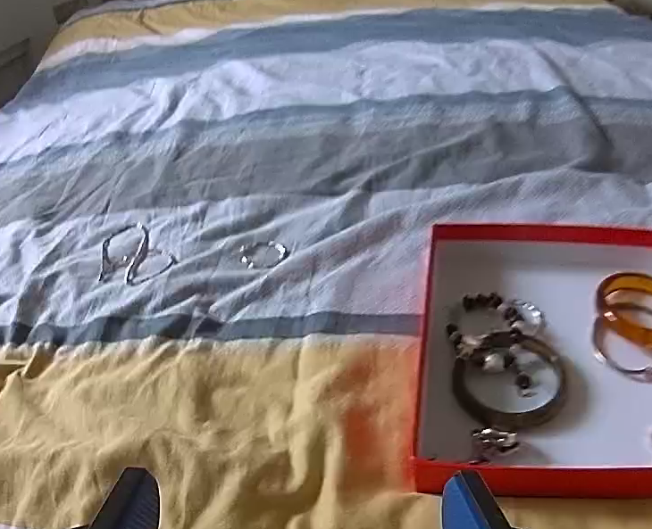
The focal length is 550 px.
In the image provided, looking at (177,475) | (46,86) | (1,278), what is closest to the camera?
(177,475)

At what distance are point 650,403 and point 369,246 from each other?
25.8 centimetres

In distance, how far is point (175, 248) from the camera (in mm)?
508

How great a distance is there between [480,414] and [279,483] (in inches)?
4.95

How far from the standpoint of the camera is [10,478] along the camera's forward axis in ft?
0.980

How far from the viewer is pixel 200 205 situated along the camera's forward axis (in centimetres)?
56.6

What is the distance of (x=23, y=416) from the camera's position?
35.5cm

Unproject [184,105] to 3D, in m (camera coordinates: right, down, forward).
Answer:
(-0.230, -0.268, 0.870)

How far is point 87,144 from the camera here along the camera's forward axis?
0.814m

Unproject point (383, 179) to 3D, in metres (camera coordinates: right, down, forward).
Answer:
(0.058, -0.086, 0.552)

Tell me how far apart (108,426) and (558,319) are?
1.053 feet

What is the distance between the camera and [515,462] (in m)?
0.289

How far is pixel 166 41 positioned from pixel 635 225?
51.29 inches

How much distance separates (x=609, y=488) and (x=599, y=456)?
38mm

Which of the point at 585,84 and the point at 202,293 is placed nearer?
the point at 202,293

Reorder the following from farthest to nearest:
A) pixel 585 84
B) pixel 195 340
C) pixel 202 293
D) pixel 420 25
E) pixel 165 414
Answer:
1. pixel 420 25
2. pixel 585 84
3. pixel 202 293
4. pixel 195 340
5. pixel 165 414

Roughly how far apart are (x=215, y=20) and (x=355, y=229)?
3.871ft

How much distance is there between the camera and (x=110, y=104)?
3.249ft

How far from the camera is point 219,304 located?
0.432 m

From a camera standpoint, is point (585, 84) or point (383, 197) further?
point (585, 84)

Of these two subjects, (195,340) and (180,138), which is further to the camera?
(180,138)

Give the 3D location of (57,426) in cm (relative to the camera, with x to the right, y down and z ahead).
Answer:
(-19.0, 11.1, 34.5)

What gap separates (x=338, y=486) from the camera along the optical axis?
28.7cm
